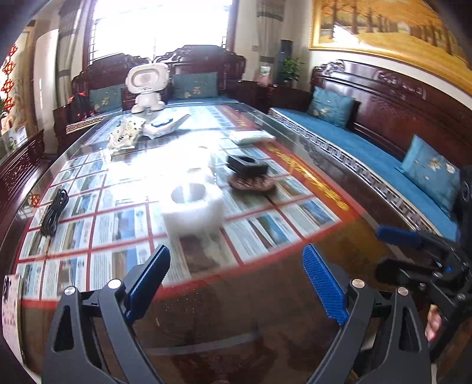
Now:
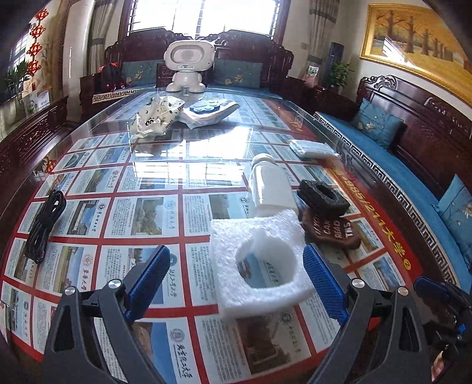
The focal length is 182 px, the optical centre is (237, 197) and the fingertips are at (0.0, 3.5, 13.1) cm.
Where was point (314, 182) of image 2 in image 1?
[239, 155]
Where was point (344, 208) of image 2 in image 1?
[264, 168]
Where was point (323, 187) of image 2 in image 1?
[247, 157]
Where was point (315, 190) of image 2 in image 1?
[236, 159]
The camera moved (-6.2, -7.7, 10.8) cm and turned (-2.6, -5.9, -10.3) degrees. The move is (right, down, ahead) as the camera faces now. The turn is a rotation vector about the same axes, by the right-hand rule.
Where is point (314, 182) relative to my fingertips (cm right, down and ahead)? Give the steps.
Match in image 1: (239, 155)
Lens distortion: too large to triangulate
Depth ≈ 27.3 cm
Right of the camera ≈ 12.4 cm
Down from the camera ≈ -2.3 cm
From the fingertips = (right, down, depth) − fingertips = (12.4, -2.3, 27.3) − (0.0, 3.5, 13.1) = (12.4, -5.8, 14.2) cm
Between the fingers? no
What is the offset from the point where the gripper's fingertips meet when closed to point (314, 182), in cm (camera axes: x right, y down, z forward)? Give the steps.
Match in image 1: (239, 155)
Lens distortion: too large to triangulate
Depth ≈ 27.6 cm
Right of the camera ≈ 12.5 cm
Down from the camera ≈ -2.5 cm
From the fingertips = (right, down, depth) − fingertips = (12.5, -2.5, 27.6) − (0.0, 3.5, 13.1) = (12.5, -6.0, 14.5) cm
Between the fingers? no
